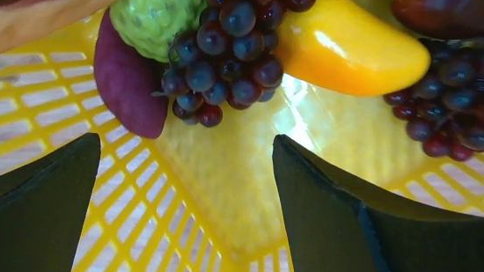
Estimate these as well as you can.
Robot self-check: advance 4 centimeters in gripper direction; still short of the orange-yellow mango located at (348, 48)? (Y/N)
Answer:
Y.
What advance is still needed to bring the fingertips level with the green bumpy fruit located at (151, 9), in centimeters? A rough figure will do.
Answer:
10
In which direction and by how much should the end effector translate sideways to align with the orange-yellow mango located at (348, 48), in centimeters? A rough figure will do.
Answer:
10 to the right
